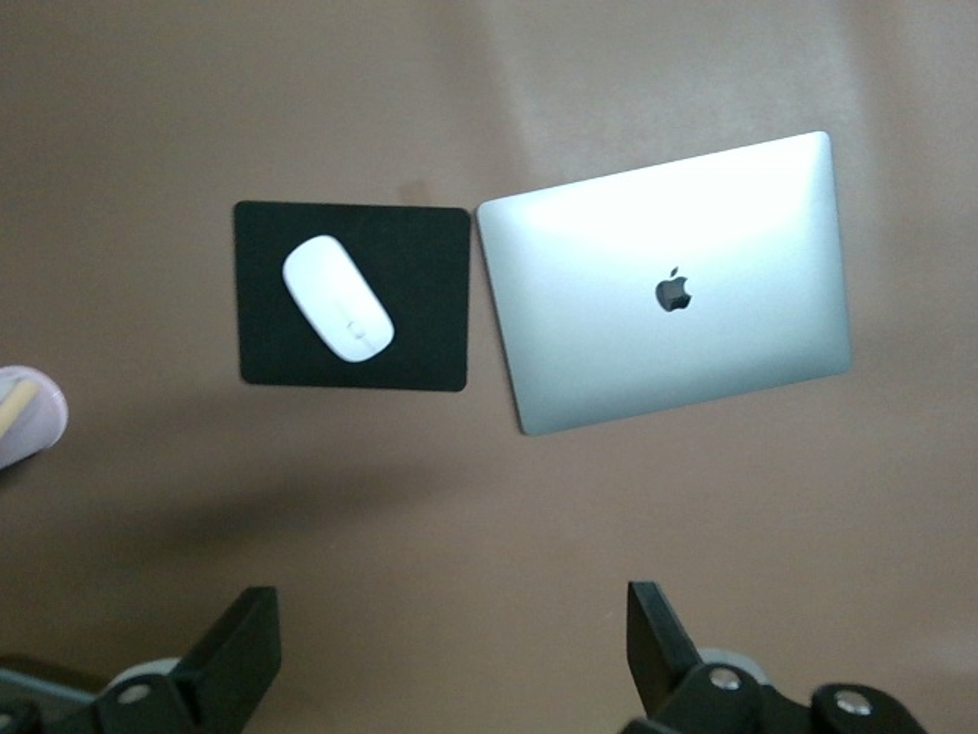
<question>Quick check: width of the silver-grey laptop seen at (677, 283)? Give it in cm. Round it. Format: JSON</question>
<answer>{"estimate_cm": 21}</answer>
<question>how big is the silver-grey laptop seen at (677, 283) lengthwise
Give it in cm. Round it. Format: JSON</question>
<answer>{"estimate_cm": 30}</answer>
<question>How far does the silver-grey laptop seen at (677, 283) lie from the point of view of this shot? Give it in cm. Round it. Format: JSON</question>
<answer>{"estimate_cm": 52}</answer>
